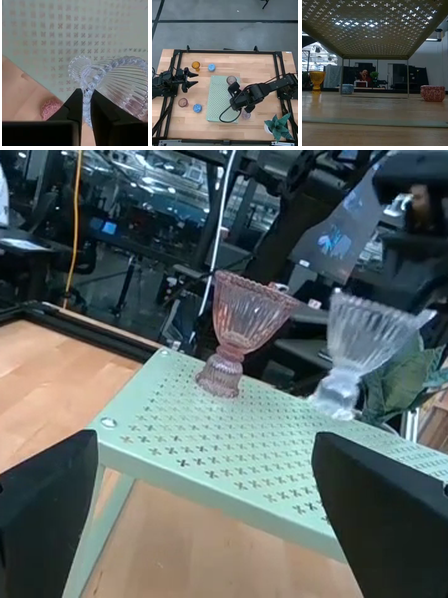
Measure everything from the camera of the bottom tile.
The pink stemmed holder seen at (244, 326) left of the gripper? (Y/N) Answer: N
What forward advance puts the fingertips level with the pink stemmed holder seen at (244, 326)? Answer: Around 7.8 inches forward.
